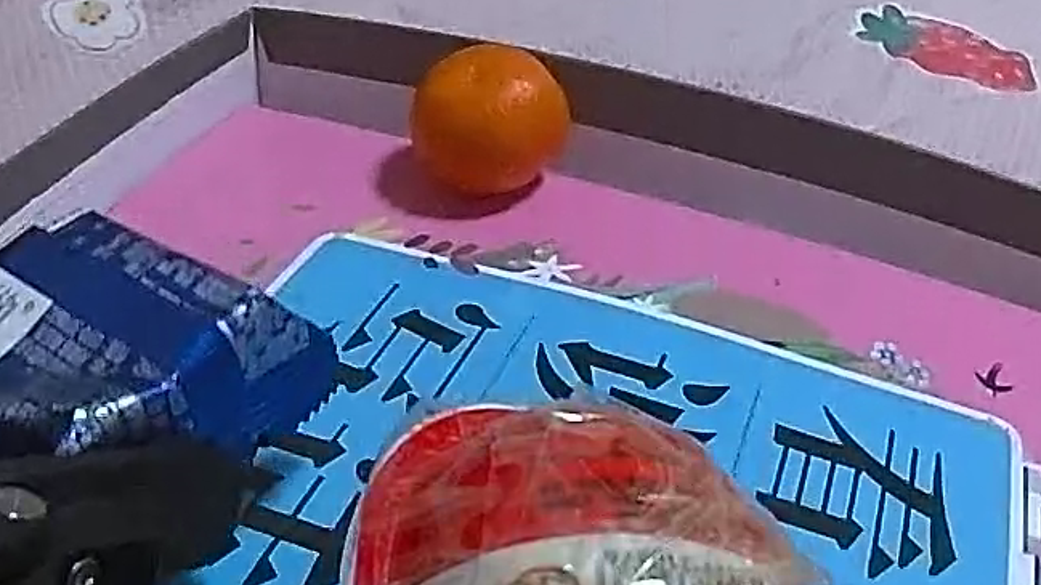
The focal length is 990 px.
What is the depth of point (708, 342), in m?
0.211
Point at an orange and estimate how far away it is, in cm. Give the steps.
Position in the image: (486, 111)
Edges: (431, 176), (542, 65)
Size in pixels = sqrt((542 - 431)^2 + (176 - 65)^2) = 157 px
True size: about 3.9 cm
Distance = focal length * true size / size in pixels = 990 * 3.9 / 157 = 24.6 cm
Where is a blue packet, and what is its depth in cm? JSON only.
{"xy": [85, 335], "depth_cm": 13.0}
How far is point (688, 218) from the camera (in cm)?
24.6
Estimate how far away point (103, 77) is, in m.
0.271
